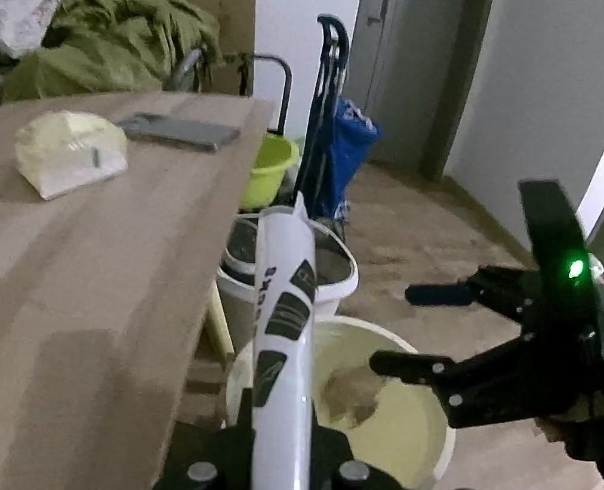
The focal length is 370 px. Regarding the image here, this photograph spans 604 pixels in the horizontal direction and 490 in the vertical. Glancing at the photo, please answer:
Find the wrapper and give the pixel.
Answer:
[351, 394]

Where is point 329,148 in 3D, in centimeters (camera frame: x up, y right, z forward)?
(34.3, 10.1, 127.0)

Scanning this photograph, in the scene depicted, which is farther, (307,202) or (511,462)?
(307,202)

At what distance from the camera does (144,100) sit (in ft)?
1.81

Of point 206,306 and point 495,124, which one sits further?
point 495,124

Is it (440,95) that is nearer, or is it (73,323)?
(73,323)

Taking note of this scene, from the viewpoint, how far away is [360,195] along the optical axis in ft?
6.83

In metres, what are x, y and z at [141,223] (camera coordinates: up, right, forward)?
(0.020, -0.125, 0.270)

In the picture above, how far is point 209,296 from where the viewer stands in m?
0.22

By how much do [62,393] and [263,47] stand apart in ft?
6.43

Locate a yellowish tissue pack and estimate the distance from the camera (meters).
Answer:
(71, 161), 0.269 meters

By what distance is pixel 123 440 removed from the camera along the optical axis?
0.440ft

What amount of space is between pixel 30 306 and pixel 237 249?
67.3cm

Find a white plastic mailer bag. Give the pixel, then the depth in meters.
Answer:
(283, 352), 0.089 meters

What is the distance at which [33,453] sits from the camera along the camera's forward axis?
0.371 feet

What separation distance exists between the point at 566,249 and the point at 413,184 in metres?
2.41

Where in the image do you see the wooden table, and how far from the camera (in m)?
(38, 287), 0.197 m

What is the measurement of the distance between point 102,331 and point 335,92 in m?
1.19

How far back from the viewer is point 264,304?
10.0 centimetres

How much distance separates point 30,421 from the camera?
0.13 metres

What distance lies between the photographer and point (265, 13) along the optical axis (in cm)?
163.3

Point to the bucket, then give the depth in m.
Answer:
(420, 453), 0.333 m
